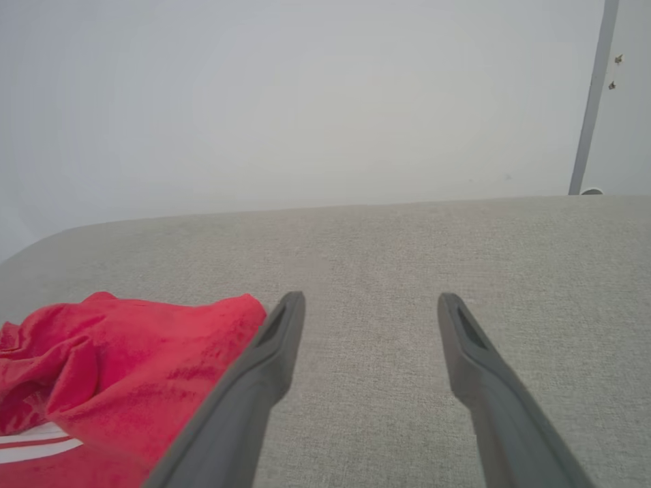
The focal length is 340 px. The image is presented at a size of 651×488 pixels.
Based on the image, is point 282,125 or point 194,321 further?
point 282,125

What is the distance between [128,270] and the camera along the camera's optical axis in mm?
438

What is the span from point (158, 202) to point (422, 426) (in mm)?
745

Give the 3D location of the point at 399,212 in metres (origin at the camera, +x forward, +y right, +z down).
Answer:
(0.408, 0.092, -0.038)

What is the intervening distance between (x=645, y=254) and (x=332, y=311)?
28.7 centimetres

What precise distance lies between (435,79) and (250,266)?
390 millimetres

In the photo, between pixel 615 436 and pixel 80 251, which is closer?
pixel 615 436

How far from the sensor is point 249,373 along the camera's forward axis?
0.078 meters

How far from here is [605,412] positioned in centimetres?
17.7

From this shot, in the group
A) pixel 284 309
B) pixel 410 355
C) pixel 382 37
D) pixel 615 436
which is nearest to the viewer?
pixel 284 309

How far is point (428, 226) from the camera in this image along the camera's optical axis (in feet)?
1.210

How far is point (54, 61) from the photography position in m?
0.636

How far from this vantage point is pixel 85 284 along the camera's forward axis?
435 mm

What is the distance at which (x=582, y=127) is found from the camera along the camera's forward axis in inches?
18.91

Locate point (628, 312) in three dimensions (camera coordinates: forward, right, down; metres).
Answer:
(0.223, 0.226, 0.052)

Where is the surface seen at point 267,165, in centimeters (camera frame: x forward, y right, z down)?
(65.6, -10.8, -14.9)

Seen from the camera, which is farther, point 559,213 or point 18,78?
point 18,78

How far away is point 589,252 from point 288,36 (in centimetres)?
49.6

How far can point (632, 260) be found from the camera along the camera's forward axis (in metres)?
0.264

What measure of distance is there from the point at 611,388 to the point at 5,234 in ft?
4.225

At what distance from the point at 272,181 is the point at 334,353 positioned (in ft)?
1.572

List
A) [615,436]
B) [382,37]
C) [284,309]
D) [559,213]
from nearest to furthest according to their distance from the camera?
1. [284,309]
2. [615,436]
3. [559,213]
4. [382,37]

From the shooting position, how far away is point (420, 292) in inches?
11.16
